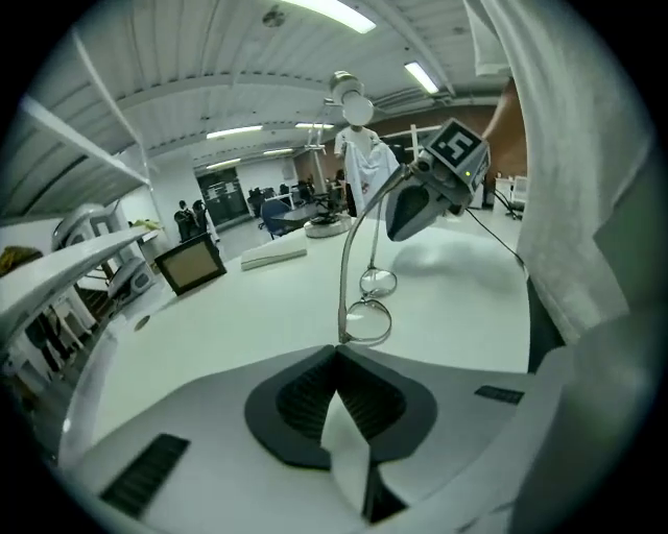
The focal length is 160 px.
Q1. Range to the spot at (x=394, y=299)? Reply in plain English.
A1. The depth is 0.189m.

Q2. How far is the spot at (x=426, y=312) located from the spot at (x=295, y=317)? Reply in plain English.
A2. I get 0.159m.

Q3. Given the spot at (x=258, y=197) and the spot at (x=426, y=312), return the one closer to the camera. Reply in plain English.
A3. It's the spot at (x=426, y=312).

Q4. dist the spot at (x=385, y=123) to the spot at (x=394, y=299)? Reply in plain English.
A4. Estimated: 5.402m.

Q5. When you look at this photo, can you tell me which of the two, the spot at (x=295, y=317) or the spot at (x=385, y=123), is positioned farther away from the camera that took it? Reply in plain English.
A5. The spot at (x=385, y=123) is more distant.

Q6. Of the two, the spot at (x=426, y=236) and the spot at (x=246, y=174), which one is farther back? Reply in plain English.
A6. Farther: the spot at (x=246, y=174)

